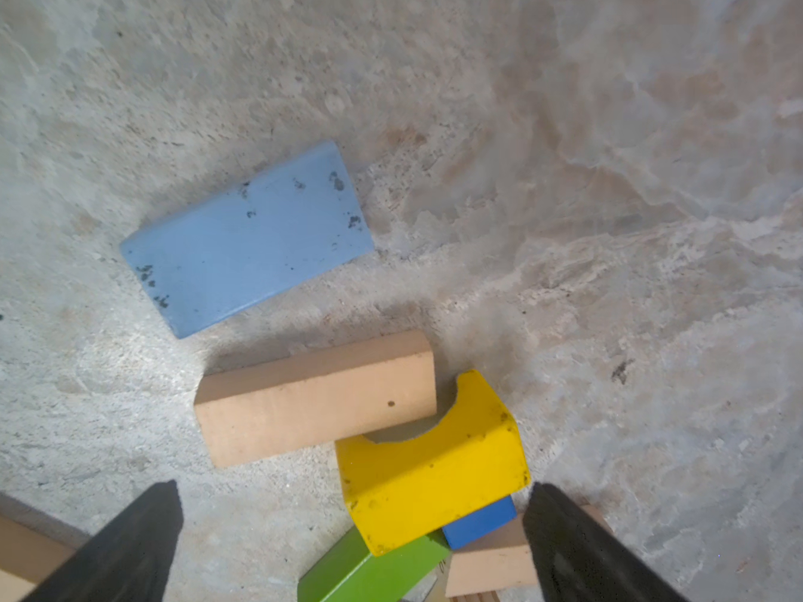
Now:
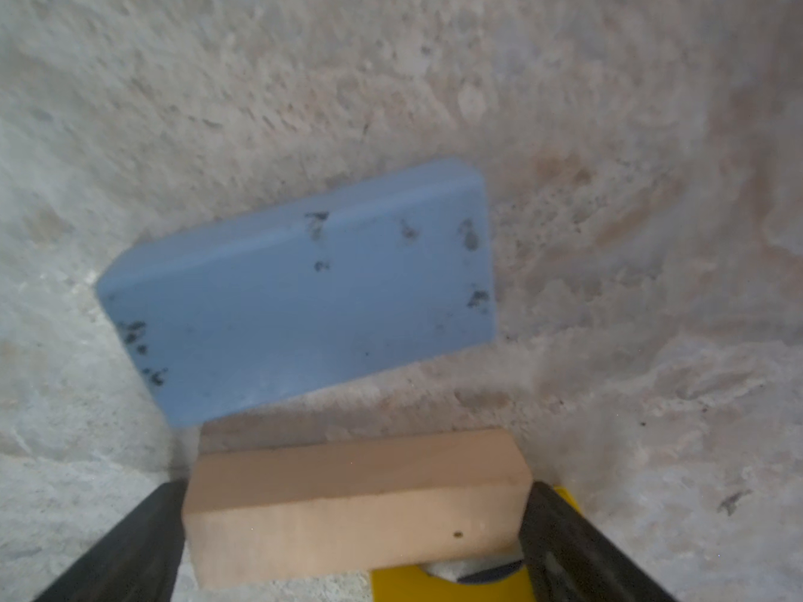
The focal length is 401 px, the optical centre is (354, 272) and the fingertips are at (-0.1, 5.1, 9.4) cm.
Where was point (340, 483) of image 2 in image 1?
[299, 374]
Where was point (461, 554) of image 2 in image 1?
[397, 422]
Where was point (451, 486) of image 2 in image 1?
[376, 362]
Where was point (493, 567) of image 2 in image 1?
[424, 428]
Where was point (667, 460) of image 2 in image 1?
[554, 340]
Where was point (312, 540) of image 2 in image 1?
[287, 418]
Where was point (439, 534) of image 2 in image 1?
[377, 405]
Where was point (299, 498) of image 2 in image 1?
[271, 385]
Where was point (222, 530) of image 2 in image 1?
[222, 416]
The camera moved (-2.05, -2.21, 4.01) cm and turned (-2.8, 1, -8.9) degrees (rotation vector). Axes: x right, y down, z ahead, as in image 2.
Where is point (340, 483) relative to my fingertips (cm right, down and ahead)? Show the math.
Same point in image 1: (299, 374)
Lens distortion: small
With the camera's turn undone = (299, 374) rotated by (2.8, -1, 8.9) degrees = (279, 344)
Disparity in y = 344 - 483 = -139 px
Pixels from centre = 344 - 272 = 72 px
Depth = (focal length · move down - pixels from centre · move ahead) / disparity = (401 · (-2.21) - 72 · 4.01) / (-139) = (-886.21 - 288.72) / (-139) = -1174.93 / (-139) = 8.5 cm
Right of the camera ≈ -0.3 cm
Down from the camera ≈ 4.2 cm
Offset = (right, down, depth) - fingertips = (-0.3, 4.2, 8.5) - (-0.1, 5.1, 9.4) = (-0.2, -0.9, -0.9) cm
Would closing now pinch that exact spot? maybe
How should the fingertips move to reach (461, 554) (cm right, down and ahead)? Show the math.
Same point in image 1: (397, 422)
Lens distortion: small
With the camera's turn undone = (397, 422) rotated by (2.8, -1, 8.9) degrees = (368, 404)
Disparity in y = 404 - 554 = -150 px
Pixels from centre = 404 - 272 = 132 px
Depth = (focal length · move down - pixels from centre · move ahead) / disparity = (401 · (-2.21) - 132 · 4.01) / (-150) = (-886.21 - 529.32) / (-150) = -1415.53 / (-150) = 9.4 cm
Right of the camera ≈ 2.6 cm
Down from the camera ≈ 6.2 cm
Offset = (right, down, depth) - fingertips = (2.6, 6.2, 9.4) - (-0.1, 5.1, 9.4) = (2.7, 1.1, 0.0) cm
Would closing now pinch that exact spot? maybe
